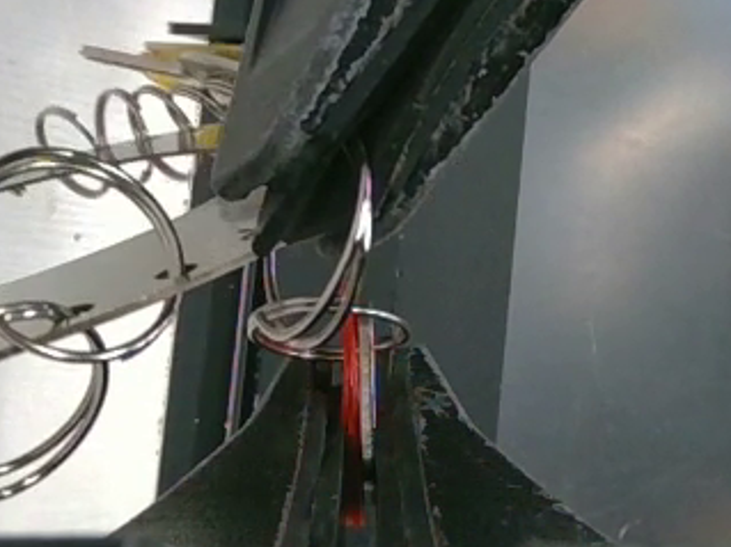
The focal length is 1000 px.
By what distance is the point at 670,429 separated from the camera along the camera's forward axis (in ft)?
1.770

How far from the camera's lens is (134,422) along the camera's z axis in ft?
1.191

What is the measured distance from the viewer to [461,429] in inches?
4.19

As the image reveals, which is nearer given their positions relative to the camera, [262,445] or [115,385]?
[262,445]

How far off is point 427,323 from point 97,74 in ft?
0.580

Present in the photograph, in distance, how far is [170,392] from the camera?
0.372 m

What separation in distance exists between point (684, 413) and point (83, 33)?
37.5 cm

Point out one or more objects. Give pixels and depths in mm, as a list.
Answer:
- red-tagged key [349,392]: 118 mm

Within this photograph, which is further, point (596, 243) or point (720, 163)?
point (720, 163)

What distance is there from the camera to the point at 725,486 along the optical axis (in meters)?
0.567

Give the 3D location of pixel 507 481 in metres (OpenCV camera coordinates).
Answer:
(0.013, 0.019, 0.091)

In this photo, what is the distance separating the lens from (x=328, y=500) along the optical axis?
0.089 meters

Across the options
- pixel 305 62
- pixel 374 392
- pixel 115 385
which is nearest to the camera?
pixel 305 62

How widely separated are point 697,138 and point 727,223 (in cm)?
5.5

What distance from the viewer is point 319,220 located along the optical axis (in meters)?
0.101

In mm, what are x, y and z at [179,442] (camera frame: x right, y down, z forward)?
(-69, 63, 374)

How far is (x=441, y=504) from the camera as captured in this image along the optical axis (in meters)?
0.085

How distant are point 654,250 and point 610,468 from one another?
118 millimetres
